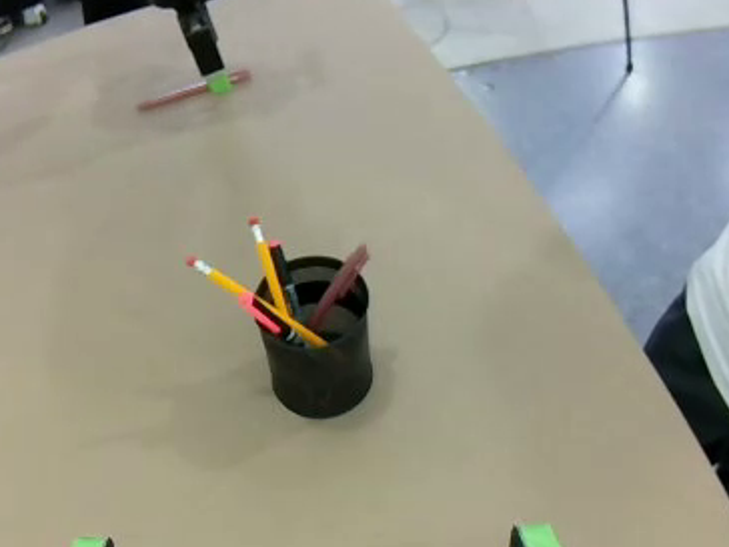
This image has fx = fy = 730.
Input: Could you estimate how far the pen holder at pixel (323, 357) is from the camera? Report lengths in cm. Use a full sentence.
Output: From where the picture was taken, the pen holder at pixel (323, 357) is about 50.2 centimeters away.
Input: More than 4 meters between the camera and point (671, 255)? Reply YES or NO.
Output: NO
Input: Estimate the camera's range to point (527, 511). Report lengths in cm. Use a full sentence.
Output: In camera coordinates, point (527, 511) has a depth of 50.1 centimeters.
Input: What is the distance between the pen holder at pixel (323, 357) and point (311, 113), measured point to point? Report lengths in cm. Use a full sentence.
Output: The estimated distance from point (311, 113) to the pen holder at pixel (323, 357) is 38.7 centimeters.
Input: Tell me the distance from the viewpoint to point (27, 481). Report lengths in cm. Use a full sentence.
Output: Point (27, 481) sits 52.8 centimeters from the camera.
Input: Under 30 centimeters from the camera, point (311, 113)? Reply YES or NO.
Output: NO
